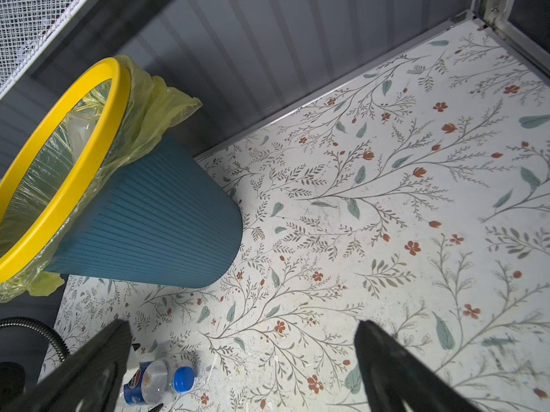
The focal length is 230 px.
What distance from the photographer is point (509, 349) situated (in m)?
0.26

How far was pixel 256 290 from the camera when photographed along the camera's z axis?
0.39 m

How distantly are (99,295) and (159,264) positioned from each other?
41.9cm

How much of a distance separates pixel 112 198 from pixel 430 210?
0.39 m

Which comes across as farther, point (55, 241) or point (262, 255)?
point (262, 255)

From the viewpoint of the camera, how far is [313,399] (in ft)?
1.00

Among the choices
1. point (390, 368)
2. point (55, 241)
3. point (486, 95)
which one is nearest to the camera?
point (390, 368)

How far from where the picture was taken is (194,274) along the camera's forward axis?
0.37 meters

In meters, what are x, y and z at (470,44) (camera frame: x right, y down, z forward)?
(0.301, -0.239, 0.406)

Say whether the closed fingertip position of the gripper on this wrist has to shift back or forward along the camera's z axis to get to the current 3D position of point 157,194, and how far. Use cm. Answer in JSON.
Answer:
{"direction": "forward", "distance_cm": 16.0}

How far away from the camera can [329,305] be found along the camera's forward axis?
339mm

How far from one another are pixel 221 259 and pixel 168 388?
0.676ft

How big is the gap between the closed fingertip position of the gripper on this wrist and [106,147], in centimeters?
18.7

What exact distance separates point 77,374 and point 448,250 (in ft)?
1.20

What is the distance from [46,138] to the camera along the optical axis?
31.5 cm

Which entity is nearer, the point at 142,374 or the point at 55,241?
the point at 55,241

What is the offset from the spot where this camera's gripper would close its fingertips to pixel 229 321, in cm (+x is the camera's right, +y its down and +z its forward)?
(-6.4, 13.3, 29.3)

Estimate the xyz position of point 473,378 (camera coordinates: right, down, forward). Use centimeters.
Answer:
(19.4, 16.1, 26.5)

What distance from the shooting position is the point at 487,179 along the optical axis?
12.84 inches

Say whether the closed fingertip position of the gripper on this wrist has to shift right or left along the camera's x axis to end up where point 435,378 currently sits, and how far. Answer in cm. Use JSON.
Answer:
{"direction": "right", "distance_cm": 5.8}

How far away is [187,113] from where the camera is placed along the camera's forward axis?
0.880 ft

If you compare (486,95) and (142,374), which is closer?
(142,374)

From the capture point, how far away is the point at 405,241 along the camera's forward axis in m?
0.33

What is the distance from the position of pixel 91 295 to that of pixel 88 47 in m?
0.56

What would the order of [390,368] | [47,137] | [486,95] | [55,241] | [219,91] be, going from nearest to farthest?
[390,368] → [55,241] → [47,137] → [486,95] → [219,91]

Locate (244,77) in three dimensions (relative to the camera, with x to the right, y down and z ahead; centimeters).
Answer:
(-6.7, -25.3, 47.5)

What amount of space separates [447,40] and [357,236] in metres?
0.35
